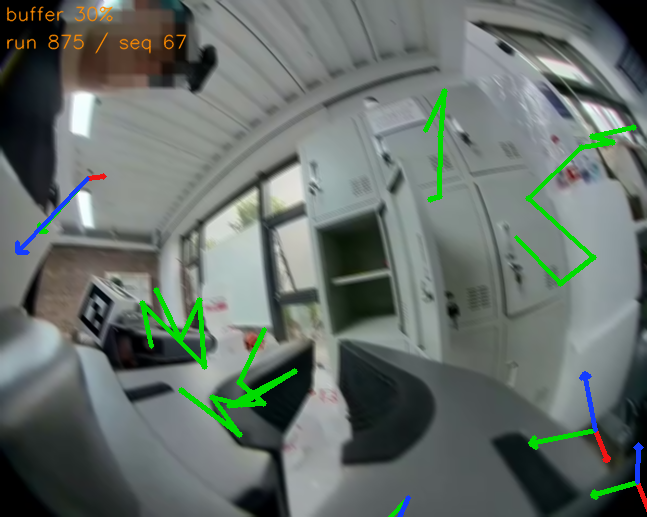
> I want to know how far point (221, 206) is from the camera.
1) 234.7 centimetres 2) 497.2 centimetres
1) 234.7 centimetres
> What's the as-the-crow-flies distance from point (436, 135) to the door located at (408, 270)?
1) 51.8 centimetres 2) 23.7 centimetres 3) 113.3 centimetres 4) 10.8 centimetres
1) 51.8 centimetres
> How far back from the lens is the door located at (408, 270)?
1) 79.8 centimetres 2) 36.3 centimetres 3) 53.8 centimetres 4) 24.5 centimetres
2) 36.3 centimetres
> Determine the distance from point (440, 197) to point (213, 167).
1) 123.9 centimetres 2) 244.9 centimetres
2) 244.9 centimetres
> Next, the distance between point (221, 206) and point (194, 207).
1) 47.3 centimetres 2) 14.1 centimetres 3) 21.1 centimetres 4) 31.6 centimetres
1) 47.3 centimetres
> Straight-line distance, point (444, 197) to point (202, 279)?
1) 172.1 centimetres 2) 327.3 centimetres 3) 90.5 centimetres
2) 327.3 centimetres
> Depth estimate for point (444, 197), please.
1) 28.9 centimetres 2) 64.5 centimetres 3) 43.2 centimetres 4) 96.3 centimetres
3) 43.2 centimetres
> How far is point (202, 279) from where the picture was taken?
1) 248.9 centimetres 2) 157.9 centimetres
1) 248.9 centimetres
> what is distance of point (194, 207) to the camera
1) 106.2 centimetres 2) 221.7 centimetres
2) 221.7 centimetres
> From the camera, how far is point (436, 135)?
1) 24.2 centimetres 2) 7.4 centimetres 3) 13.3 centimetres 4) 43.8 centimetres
4) 43.8 centimetres
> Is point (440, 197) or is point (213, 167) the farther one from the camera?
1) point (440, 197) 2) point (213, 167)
2) point (213, 167)
